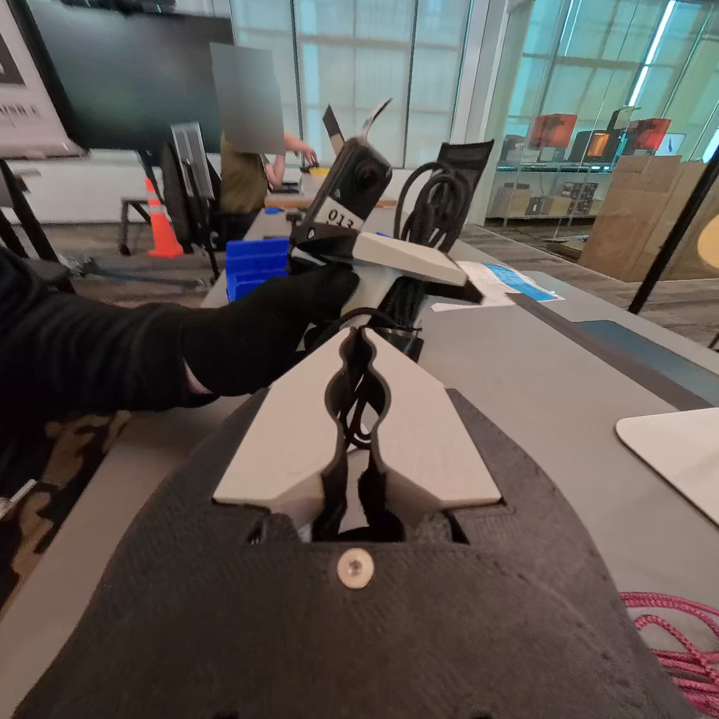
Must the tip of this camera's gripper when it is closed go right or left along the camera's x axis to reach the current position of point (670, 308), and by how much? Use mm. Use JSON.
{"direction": "right", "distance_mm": 2360}

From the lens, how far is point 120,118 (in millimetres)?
2762

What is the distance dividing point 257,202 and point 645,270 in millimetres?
3281

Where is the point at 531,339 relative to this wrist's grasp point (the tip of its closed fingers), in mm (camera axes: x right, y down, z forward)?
(260, -15, 303)

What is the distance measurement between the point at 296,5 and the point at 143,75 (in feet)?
7.446

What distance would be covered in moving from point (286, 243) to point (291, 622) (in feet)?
1.844

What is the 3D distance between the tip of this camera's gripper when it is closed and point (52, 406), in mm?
320

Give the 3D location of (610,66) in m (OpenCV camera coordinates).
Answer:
(3.402, -3.964, 4.081)

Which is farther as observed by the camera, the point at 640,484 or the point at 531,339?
the point at 531,339

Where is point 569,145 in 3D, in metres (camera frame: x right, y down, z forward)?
(3.020, -3.084, 4.340)

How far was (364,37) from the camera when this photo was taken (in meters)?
3.846

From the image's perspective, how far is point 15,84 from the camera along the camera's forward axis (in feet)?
1.593

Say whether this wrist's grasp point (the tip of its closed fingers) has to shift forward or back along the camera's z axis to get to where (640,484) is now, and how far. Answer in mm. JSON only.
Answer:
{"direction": "forward", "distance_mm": 99}

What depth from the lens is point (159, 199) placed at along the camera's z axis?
299.6 centimetres

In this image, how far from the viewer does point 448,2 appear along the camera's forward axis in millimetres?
3791

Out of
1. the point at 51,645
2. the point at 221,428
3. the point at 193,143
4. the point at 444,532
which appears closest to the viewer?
the point at 444,532

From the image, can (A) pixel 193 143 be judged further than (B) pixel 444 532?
Yes

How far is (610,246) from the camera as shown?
9.180 feet

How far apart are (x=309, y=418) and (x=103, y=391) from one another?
0.279 m

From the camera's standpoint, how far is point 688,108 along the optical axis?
3947mm

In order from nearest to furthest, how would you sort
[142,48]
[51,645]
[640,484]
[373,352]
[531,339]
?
1. [373,352]
2. [51,645]
3. [640,484]
4. [531,339]
5. [142,48]

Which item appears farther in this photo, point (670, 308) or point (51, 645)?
point (670, 308)

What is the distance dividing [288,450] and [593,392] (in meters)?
0.403

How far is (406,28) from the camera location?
12.687 feet

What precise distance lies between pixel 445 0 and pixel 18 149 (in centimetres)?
553.4

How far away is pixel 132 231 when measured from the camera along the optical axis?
145.79 inches

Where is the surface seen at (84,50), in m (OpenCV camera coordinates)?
(-2.279, -2.561, 2.503)
